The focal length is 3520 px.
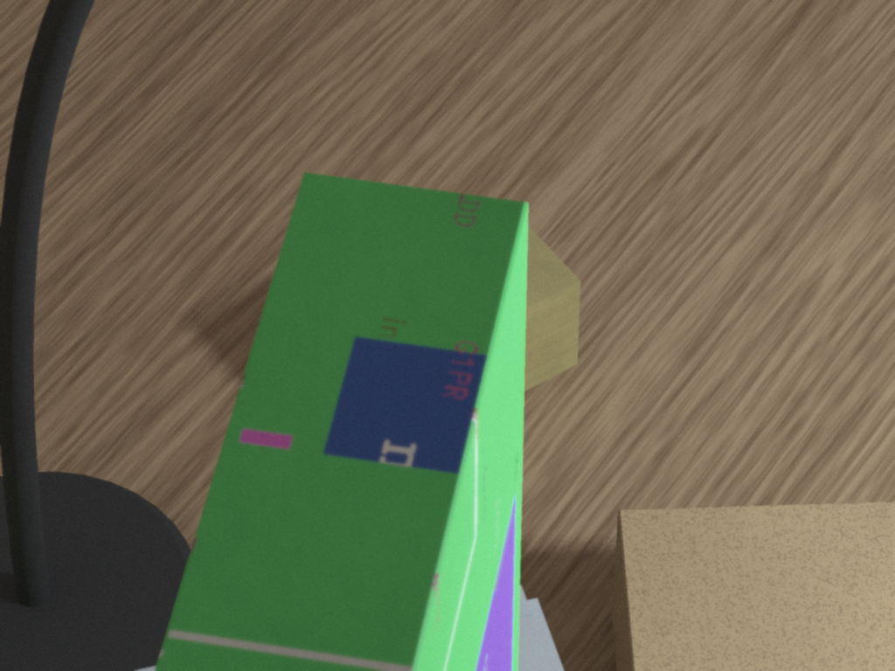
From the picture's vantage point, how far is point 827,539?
140.7 cm

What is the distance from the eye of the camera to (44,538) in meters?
1.478

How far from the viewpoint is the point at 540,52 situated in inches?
66.80

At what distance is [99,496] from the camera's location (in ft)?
4.897

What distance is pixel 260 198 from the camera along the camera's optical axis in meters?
1.633

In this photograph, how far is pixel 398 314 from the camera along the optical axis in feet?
2.593

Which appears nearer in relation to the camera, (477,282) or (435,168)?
(477,282)

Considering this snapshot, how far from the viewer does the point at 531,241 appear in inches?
60.60

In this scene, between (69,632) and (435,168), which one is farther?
(435,168)

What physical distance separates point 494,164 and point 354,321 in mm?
862

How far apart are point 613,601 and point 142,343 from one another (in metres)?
0.256

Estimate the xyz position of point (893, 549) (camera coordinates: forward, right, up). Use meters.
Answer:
(1.403, 0.178, -0.085)

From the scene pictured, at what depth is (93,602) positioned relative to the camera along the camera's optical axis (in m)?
1.455

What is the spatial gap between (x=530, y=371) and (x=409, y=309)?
757 mm

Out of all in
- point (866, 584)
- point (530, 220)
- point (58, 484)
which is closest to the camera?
point (866, 584)

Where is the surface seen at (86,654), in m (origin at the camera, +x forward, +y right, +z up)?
(1.438, -0.148, -0.130)

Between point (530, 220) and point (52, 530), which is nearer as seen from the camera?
point (52, 530)

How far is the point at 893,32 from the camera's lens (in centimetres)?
170.5

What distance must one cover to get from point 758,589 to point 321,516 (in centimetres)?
65.8

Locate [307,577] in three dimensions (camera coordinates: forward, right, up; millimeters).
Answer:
(741, -30, -51)

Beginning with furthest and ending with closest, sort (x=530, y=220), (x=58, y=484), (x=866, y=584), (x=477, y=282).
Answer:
(x=530, y=220), (x=58, y=484), (x=866, y=584), (x=477, y=282)

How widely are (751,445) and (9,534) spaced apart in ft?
1.083

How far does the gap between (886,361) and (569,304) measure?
149 mm
